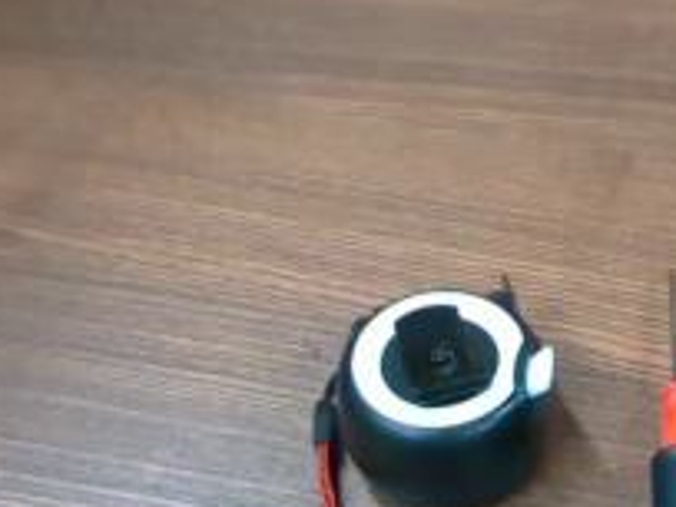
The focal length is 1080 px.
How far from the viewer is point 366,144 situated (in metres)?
0.40

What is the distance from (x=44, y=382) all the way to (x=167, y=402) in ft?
0.13

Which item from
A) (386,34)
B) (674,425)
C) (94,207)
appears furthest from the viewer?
(386,34)

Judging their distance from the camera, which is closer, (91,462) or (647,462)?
(647,462)

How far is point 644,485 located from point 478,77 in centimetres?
19.7

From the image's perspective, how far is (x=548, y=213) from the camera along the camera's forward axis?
360 mm

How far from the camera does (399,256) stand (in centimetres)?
35.6

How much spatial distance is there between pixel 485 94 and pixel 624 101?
54mm

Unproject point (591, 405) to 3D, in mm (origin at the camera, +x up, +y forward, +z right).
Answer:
(-43, 300, 71)

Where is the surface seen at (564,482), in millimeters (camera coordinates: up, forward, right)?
(-60, 284, 60)

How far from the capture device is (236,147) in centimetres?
41.3

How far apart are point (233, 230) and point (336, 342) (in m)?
0.07

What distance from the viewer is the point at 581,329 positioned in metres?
0.32

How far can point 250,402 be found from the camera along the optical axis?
1.056 feet

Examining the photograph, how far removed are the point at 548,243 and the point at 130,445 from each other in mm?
140

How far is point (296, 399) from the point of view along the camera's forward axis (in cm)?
32.0

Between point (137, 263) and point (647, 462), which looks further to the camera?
point (137, 263)

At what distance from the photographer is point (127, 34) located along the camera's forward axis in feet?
1.60

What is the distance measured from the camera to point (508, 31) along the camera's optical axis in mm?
445

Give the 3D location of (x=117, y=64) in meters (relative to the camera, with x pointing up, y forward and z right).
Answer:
(0.081, 0.469, -0.091)

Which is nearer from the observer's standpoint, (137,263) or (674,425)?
(674,425)

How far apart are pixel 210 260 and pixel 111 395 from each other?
5.9cm

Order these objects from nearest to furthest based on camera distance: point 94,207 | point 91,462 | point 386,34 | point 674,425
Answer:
point 674,425 → point 91,462 → point 94,207 → point 386,34
